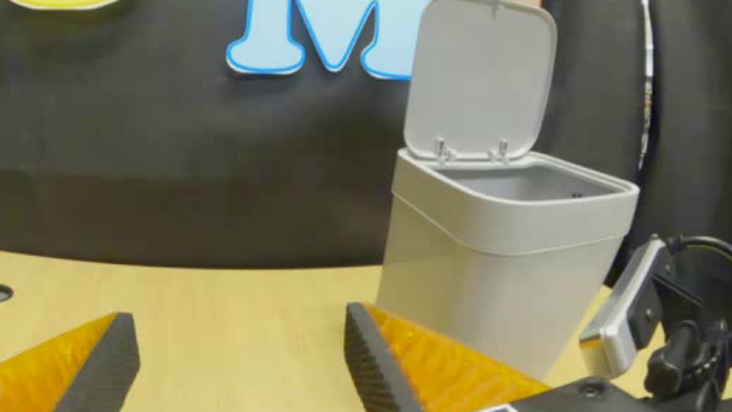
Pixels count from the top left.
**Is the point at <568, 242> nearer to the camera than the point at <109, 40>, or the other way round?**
Closer: the point at <568, 242>

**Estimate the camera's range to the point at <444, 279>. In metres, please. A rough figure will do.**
It's roughly 0.41 m from the lens.

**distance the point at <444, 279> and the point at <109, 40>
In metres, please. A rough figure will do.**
That's roughly 0.57 m.

